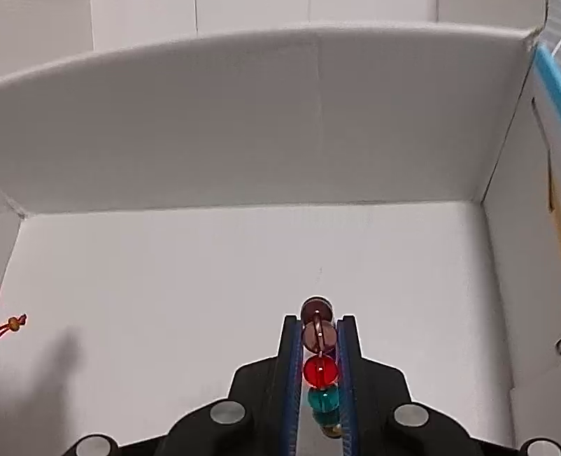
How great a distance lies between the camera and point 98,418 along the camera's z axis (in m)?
0.206

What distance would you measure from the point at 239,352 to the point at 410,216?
124 mm

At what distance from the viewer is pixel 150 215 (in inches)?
10.78

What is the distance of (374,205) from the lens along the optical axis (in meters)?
0.253

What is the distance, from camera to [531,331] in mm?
164

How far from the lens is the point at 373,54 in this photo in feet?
0.541

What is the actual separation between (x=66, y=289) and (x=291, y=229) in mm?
152

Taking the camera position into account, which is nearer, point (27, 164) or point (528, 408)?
point (528, 408)

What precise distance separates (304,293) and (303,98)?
0.103 meters

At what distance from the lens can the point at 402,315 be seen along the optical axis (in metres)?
0.214

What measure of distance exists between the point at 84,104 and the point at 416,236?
19.5cm

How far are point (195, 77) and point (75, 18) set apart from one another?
0.278 m

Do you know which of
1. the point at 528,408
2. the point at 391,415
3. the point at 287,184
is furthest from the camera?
the point at 287,184

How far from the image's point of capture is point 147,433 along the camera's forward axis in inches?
7.86

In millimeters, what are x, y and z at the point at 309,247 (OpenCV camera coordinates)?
(16, 11, 244)

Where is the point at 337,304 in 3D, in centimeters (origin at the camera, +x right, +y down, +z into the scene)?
(3.0, 4.0, 22.3)

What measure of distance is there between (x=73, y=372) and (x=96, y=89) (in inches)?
6.21

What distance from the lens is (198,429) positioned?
0.232 ft

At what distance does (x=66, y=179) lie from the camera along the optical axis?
0.823 ft

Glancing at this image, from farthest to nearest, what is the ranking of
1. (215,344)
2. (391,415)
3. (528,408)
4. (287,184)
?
(287,184)
(215,344)
(528,408)
(391,415)

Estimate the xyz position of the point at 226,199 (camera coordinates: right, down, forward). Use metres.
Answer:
(-0.033, -0.017, 0.261)

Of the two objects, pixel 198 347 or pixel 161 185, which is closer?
pixel 198 347

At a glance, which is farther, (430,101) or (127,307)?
(127,307)
